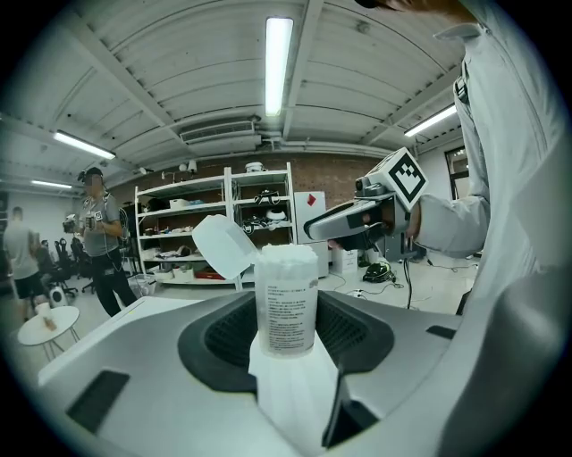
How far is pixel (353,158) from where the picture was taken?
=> 122.6 inches or so.
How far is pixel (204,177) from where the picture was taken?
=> 105.1 inches or so.
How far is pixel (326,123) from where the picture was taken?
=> 94.2 inches or so.
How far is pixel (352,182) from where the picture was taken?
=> 122.4 inches or so.
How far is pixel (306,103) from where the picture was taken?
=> 71.8 inches or so.
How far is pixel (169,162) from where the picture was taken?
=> 98.6 inches or so.
